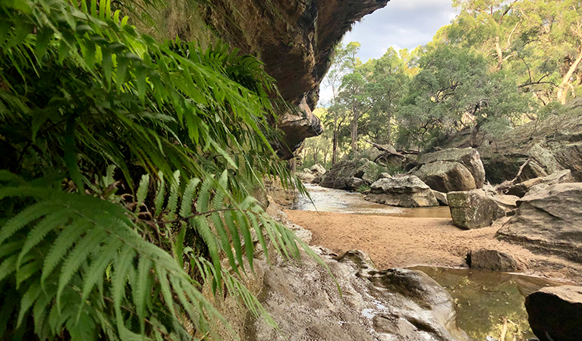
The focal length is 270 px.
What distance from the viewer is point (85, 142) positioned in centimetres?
72

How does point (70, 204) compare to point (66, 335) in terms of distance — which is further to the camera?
point (66, 335)

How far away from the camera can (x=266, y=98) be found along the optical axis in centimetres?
152

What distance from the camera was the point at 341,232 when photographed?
236 inches

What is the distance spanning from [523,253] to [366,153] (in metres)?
18.1

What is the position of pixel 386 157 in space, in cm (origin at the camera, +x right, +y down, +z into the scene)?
(743, -97, 2064)

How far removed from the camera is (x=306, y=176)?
1186 inches

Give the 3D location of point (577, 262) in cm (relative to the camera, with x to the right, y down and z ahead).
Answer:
(420, 135, 389)

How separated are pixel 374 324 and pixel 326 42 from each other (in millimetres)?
9956

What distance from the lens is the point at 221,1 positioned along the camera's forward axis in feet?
11.9

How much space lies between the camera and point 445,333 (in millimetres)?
2211

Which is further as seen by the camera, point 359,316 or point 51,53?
point 359,316

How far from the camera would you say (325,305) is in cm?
234

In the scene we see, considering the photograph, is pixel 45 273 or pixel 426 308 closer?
pixel 45 273

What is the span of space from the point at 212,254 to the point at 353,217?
7554mm

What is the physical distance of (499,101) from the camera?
14.5m

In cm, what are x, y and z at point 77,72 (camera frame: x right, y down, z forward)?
(-64, -29, 79)

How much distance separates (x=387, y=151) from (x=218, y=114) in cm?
1994

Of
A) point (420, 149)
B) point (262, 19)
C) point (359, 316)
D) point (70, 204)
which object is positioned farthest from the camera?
point (420, 149)

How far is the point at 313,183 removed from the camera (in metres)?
25.8

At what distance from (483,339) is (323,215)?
228 inches

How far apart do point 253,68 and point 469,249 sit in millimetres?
4756

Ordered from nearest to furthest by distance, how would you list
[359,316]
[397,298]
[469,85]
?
[359,316]
[397,298]
[469,85]
